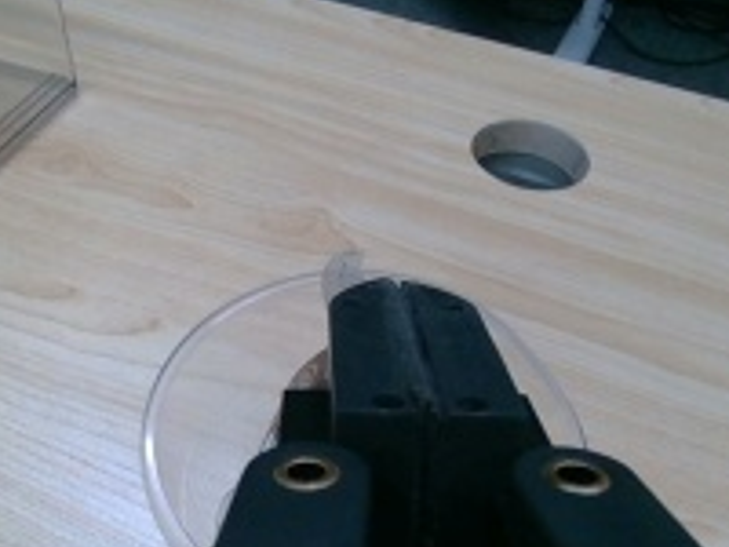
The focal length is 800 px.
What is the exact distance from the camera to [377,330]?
110mm

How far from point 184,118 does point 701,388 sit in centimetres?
23.1

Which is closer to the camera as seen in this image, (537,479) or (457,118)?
(537,479)

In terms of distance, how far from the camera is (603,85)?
15.38 inches

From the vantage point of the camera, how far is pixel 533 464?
3.02 inches

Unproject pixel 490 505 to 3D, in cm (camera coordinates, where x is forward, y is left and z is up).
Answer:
(8.3, -1.3, -2.4)

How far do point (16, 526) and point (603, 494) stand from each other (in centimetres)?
18.3

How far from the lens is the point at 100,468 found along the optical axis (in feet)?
0.721

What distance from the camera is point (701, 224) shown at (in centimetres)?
32.1

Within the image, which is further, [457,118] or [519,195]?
[457,118]

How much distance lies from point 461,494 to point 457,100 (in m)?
0.308

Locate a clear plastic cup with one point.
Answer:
(187, 410)

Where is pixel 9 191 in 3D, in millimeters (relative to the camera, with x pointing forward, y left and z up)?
(301, 137, 31)

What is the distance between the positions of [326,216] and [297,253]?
2.3 cm

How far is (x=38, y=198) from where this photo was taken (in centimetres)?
30.0

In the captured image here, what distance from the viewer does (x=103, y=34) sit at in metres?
0.389

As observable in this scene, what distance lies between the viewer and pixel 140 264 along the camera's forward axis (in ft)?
0.917

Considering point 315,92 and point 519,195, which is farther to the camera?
point 315,92
